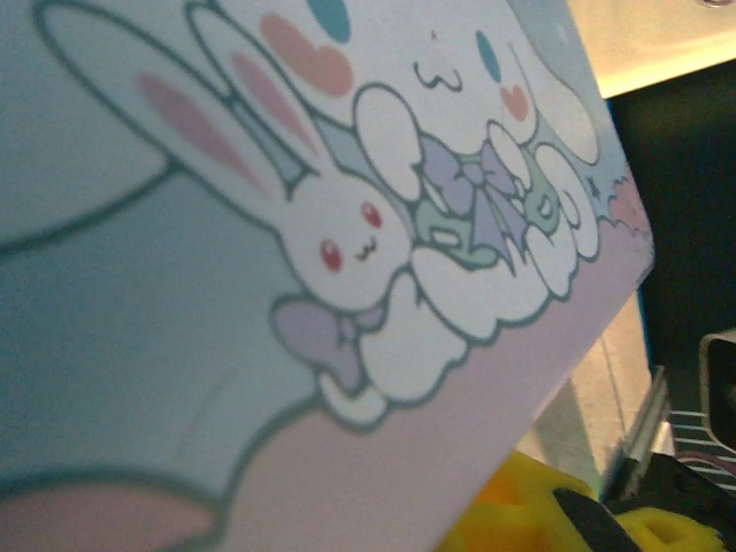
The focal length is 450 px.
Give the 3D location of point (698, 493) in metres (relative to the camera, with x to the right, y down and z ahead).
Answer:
(0.119, 0.079, 0.160)

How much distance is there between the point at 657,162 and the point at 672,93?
0.08 meters

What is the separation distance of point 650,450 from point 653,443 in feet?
0.08

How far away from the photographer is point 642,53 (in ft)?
1.12

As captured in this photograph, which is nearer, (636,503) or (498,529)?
(498,529)

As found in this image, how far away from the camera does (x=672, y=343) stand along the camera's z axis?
0.56 metres

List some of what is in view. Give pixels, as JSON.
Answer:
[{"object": "tin", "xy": [288, 230]}]

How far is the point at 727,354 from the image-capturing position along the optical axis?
14.8 centimetres

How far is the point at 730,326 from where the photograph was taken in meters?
0.52

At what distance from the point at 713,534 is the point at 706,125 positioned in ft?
1.71

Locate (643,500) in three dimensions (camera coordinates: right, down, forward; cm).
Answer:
(9.9, 8.1, 15.9)

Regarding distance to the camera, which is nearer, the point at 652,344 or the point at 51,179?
the point at 51,179

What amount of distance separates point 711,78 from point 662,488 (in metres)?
0.52

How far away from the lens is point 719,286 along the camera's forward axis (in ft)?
1.70

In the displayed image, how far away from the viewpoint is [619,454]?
0.39m

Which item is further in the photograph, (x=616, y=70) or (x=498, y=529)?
(x=616, y=70)

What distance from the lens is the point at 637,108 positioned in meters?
0.54

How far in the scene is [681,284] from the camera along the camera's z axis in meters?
0.54
